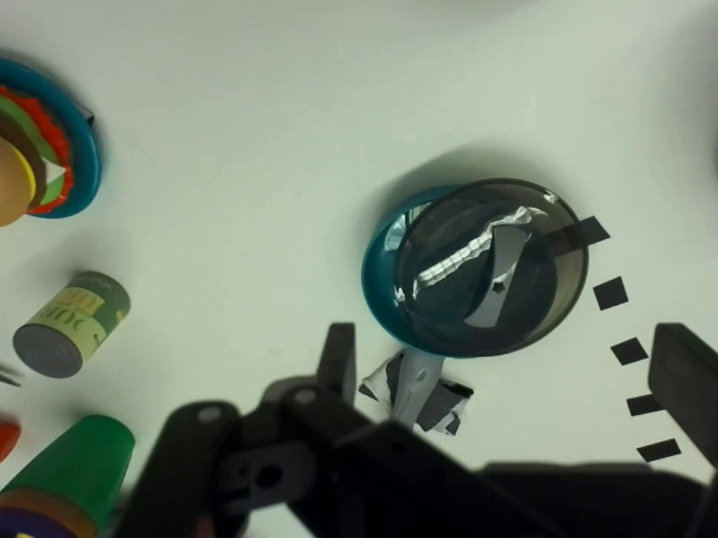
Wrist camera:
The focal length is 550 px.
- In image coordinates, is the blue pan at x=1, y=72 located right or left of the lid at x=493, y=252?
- Left
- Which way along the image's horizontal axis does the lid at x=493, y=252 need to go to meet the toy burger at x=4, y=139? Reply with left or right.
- Left
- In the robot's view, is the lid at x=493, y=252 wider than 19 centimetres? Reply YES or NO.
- NO
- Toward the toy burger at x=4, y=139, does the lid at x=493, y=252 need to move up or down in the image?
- Up
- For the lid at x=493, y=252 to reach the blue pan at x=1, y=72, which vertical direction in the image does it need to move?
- Up
